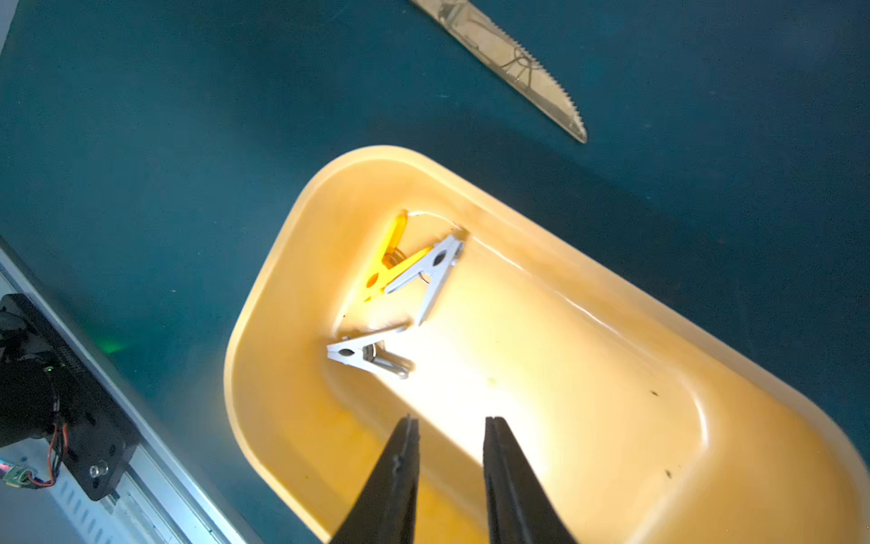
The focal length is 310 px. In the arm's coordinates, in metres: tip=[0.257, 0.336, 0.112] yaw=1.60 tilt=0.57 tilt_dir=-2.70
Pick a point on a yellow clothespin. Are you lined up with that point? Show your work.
Yellow clothespin: at (391, 263)
Going straight down, the gripper lands at: (482, 368)
Offset right in the image ~ -0.057 m
Offset up in the image ~ 0.059 m
Image right, in the arm's axes = (cos(yaw), sin(yaw)) = (cos(1.60), sin(1.60)) = (-0.029, 1.000)
Image up, in the arm's axes = (-sin(yaw), cos(yaw)) = (-1.000, -0.029)
Move = offset right * image right + offset up * image up = -0.057 * (-0.029, 1.000) + 0.059 * (-1.000, -0.029) = (-0.057, -0.059) m
New position = tip + move = (0.257, 0.336) + (-0.057, -0.059) = (0.200, 0.277) m
Distance to move = sqrt((-0.057)**2 + (-0.059)**2) = 0.082 m
Lined up (within 0.02 m)? 0.082 >= 0.02, so no
